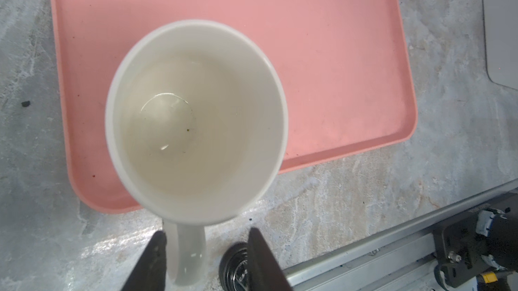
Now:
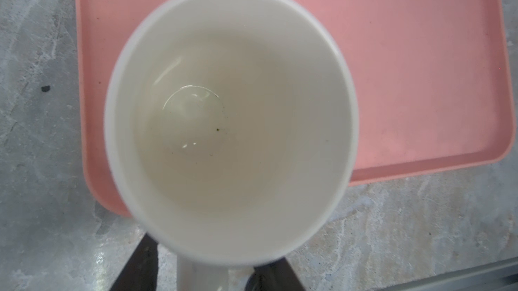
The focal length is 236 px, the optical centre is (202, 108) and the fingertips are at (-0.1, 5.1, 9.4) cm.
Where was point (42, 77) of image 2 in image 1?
[22, 93]
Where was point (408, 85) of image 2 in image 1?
[338, 83]
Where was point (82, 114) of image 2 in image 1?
[65, 125]
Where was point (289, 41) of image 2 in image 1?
[238, 59]
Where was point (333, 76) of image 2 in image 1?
[269, 86]
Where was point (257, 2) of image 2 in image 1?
[212, 32]
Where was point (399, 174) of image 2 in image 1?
[336, 156]
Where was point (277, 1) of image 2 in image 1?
[229, 33]
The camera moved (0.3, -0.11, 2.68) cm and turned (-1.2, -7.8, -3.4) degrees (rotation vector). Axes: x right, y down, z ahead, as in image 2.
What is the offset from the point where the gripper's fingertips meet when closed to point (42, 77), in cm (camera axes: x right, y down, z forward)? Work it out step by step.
Match in image 1: (22, 93)
Lens distortion: small
With the camera's turn undone = (22, 93) rotated by (1.2, 7.8, 3.4) degrees = (69, 81)
Disparity in x = 69 - 42 = 27 px
Pixels from centre = 69 - 202 = -133 px
Depth = (focal length · move right - pixels from centre · move ahead) / disparity = (236 · 0.3 - (-133) · 2.68) / 27 = (70.8 - (-356.44)) / 27 = 427.24 / 27 = 15.8 cm
Right of the camera = (x - centre x) · depth / focal length = (42 - 202) · 15.8 / 236 = -10.7 cm
Down from the camera = (y - centre y) · depth / focal length = (77 - 108) · 15.8 / 236 = -2.1 cm
From the fingertips = (right, down, depth) - fingertips = (-10.7, -2.1, 15.8) - (-0.1, 5.1, 9.4) = (-10.6, -7.2, 6.4) cm
Between the fingers? no
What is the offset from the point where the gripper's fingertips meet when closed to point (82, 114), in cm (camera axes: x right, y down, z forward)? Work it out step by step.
Match in image 1: (65, 125)
Lens distortion: small
With the camera's turn undone = (65, 125) rotated by (1.2, 7.8, 3.4) degrees = (105, 112)
Disparity in x = 105 - 82 = 23 px
Pixels from centre = 105 - 202 = -97 px
Depth = (focal length · move right - pixels from centre · move ahead) / disparity = (236 · 0.3 - (-97) · 2.68) / 23 = (70.8 - (-259.96)) / 23 = 330.76 / 23 = 14.4 cm
Right of the camera = (x - centre x) · depth / focal length = (82 - 202) · 14.4 / 236 = -7.3 cm
Down from the camera = (y - centre y) · depth / focal length = (114 - 108) · 14.4 / 236 = 0.4 cm
From the fingertips = (right, down, depth) - fingertips = (-7.3, 0.4, 14.4) - (-0.1, 5.1, 9.4) = (-7.2, -4.7, 5.0) cm
Between the fingers? no
